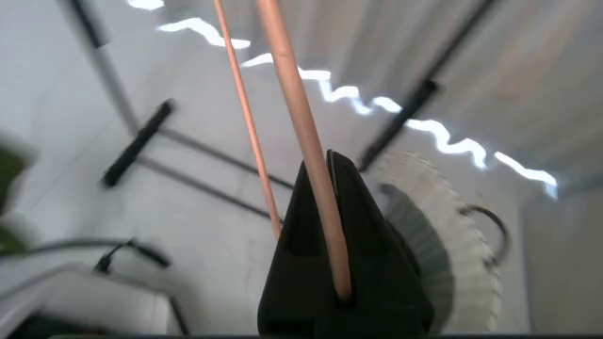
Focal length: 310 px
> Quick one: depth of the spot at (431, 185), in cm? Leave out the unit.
81.8
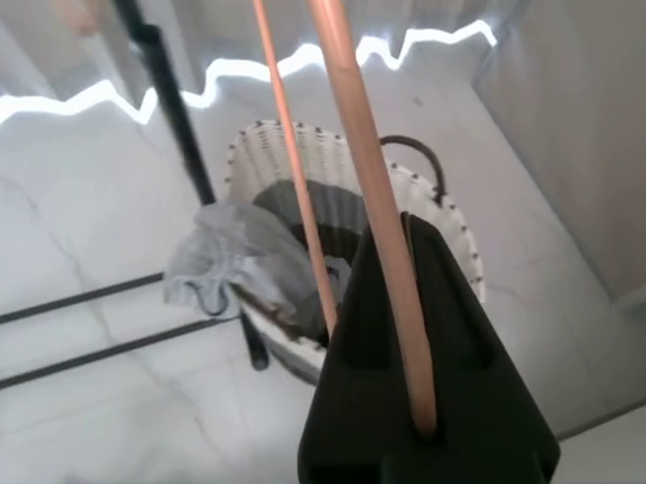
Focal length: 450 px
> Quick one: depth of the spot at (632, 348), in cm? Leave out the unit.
108.0
